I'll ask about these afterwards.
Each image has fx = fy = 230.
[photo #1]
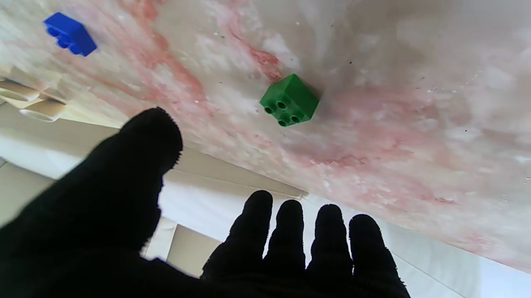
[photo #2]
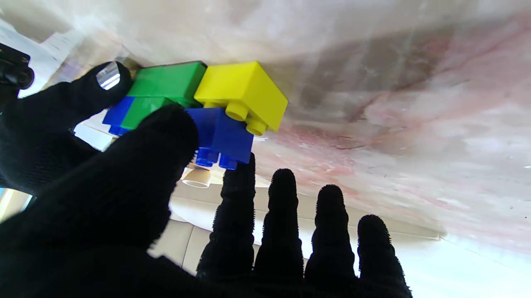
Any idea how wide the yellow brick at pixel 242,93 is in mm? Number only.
27

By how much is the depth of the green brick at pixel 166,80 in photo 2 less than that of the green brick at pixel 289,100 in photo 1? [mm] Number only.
56

